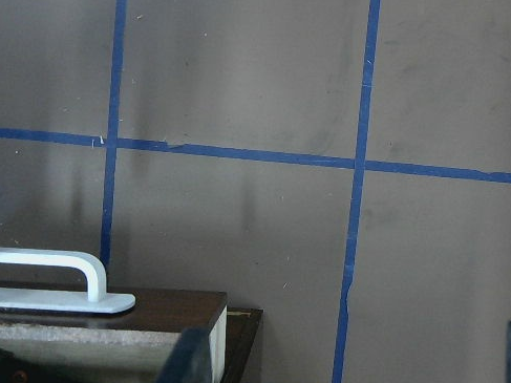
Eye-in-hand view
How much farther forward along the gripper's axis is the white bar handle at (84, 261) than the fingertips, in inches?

about 7.7 inches

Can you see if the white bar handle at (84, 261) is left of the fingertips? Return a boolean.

true

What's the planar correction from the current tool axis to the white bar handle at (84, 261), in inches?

left 7.4 inches and down 1.6 inches

